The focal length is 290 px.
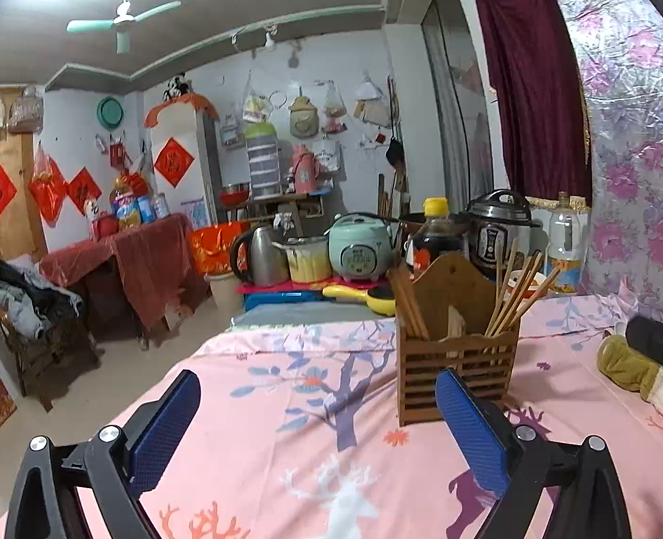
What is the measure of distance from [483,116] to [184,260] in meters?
2.62

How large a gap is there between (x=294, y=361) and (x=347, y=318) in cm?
23.8

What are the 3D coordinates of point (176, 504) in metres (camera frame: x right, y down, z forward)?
(-0.156, 0.235, 0.193)

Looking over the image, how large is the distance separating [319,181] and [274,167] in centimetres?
37.8

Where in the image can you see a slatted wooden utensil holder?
[456, 361]

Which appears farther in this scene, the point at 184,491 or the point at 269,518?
the point at 184,491

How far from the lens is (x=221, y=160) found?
7.924 ft

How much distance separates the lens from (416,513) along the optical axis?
0.19 metres

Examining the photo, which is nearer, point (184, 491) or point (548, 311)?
point (184, 491)

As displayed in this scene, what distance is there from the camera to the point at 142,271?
57.60 inches

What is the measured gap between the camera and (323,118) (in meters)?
2.24

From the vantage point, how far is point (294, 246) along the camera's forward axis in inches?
39.28

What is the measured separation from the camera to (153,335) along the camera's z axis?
1745 mm

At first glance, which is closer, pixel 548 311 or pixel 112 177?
pixel 548 311

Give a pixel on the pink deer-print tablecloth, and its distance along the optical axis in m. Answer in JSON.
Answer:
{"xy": [299, 442], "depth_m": 0.297}

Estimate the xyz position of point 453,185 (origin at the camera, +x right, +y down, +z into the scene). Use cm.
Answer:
(97.2, -67.6, 213.5)

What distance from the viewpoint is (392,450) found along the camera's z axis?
27.5 centimetres

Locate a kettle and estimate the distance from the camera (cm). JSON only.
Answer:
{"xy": [265, 256], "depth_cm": 103.4}

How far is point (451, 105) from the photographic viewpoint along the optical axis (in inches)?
76.49

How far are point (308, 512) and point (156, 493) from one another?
0.551 feet
